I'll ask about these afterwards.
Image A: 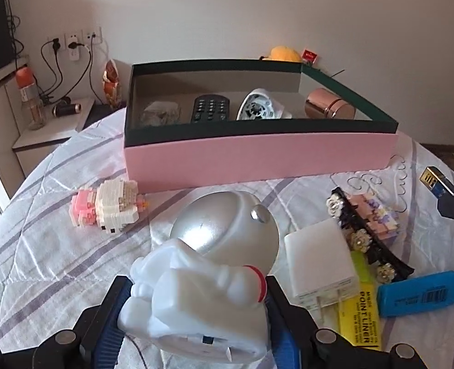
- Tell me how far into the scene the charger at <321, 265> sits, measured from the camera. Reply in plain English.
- 6.0 in.
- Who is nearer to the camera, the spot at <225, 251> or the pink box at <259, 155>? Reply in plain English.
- Pretty sure it's the spot at <225, 251>.
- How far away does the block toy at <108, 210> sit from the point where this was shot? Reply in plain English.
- I'd estimate 7.2 in.
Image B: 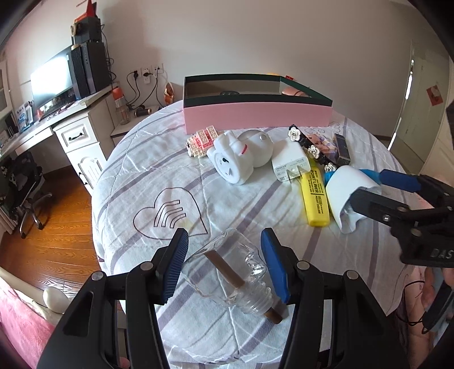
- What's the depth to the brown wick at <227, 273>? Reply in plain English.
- 4.0 in.
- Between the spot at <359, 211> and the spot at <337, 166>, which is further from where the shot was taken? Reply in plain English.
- The spot at <337, 166> is farther.
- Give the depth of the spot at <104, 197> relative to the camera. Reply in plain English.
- The camera is 6.6 in from the spot at <104, 197>.
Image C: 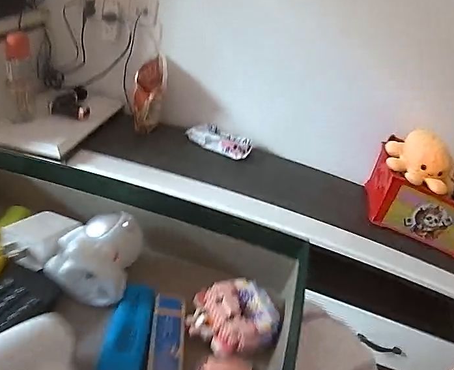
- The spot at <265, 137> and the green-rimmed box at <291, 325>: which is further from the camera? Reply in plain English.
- The spot at <265, 137> is further.
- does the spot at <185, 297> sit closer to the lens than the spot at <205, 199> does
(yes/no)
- yes
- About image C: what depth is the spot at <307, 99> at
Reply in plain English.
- The camera is 44.8 in from the spot at <307, 99>.
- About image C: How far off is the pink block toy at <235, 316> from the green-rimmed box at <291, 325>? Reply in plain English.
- I get 1.5 in.
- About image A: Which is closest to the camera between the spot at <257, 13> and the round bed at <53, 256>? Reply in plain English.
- The round bed at <53, 256> is nearer the lens.
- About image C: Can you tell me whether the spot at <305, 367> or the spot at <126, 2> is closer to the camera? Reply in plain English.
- It's the spot at <305, 367>.
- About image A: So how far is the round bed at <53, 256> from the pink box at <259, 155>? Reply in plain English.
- About 7.1 in apart.
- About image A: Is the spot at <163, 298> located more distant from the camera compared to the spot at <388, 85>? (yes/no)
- no
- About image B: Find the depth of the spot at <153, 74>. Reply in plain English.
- Close to 40.4 in.
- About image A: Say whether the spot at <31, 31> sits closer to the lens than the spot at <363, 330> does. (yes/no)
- no
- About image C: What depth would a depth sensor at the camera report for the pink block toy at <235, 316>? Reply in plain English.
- That's 9.7 in.
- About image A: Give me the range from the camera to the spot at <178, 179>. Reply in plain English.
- 9.1 in.
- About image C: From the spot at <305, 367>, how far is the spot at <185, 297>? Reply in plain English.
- I'd say 3.9 in.
